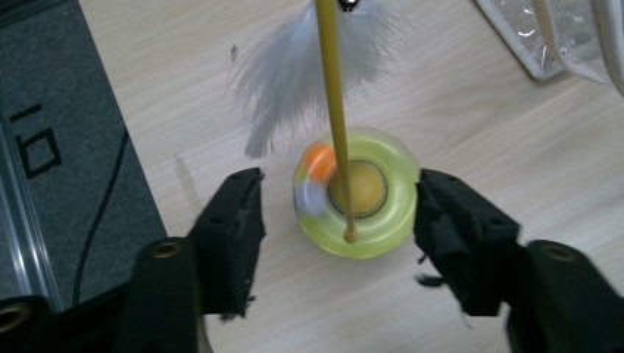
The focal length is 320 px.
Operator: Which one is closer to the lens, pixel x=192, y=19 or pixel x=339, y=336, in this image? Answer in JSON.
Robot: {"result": "pixel x=339, y=336"}
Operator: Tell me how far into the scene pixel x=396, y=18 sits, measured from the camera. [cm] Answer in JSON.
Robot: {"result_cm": 28.0}
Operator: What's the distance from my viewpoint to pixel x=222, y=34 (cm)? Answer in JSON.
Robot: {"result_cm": 28.6}
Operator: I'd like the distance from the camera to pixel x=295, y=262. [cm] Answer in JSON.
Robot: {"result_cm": 25.3}
